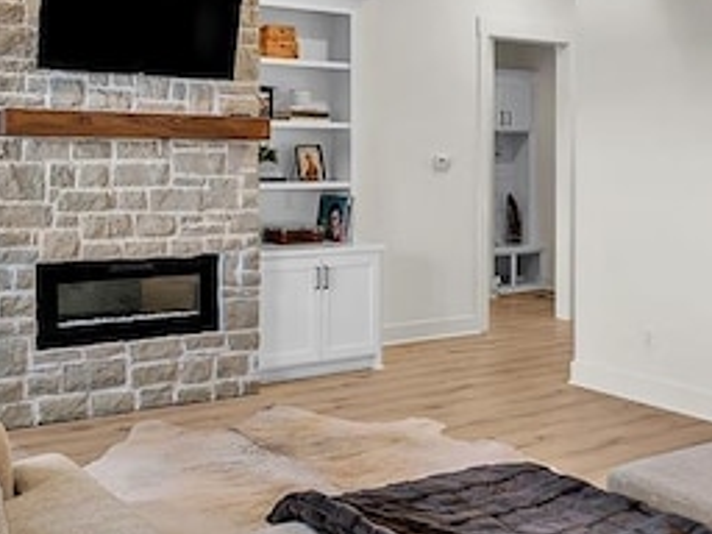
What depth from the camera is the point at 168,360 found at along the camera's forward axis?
4.93 metres

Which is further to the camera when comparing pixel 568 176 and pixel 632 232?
pixel 568 176

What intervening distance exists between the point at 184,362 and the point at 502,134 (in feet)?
16.7

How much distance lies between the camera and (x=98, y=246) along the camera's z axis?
4668 millimetres

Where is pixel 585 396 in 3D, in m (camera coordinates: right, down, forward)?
(1.22, 0.68, 5.31)

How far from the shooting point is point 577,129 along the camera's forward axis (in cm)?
547

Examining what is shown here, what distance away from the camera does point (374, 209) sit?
21.2 ft

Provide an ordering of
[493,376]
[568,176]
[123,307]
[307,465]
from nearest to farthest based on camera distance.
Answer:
[307,465], [123,307], [493,376], [568,176]

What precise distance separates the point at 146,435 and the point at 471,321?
10.6ft

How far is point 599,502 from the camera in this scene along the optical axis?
2.55m

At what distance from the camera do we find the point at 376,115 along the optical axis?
21.0 ft

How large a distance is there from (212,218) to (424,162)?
6.93 feet

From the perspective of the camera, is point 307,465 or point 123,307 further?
point 123,307

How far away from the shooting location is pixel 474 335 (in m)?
6.94

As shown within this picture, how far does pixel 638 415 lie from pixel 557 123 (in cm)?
405

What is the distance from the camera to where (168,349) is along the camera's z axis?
4.93 metres

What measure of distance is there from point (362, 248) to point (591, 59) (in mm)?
1738

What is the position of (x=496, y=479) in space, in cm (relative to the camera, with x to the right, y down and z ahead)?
(37, 57, 269)

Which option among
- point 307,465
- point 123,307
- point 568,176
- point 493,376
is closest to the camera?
point 307,465

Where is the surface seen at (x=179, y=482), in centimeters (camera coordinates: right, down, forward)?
(-71, 84, 378)

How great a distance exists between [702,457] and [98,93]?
3.18m

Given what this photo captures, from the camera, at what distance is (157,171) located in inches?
190
